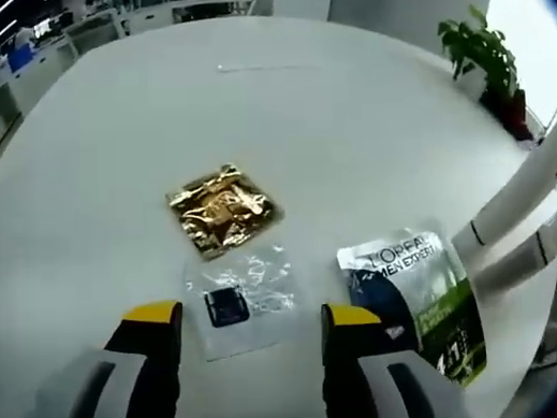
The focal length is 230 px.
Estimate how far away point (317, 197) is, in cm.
17.0
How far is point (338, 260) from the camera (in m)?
0.138
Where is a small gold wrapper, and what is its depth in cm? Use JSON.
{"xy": [220, 209], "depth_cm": 16.2}
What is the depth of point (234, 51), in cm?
36.7
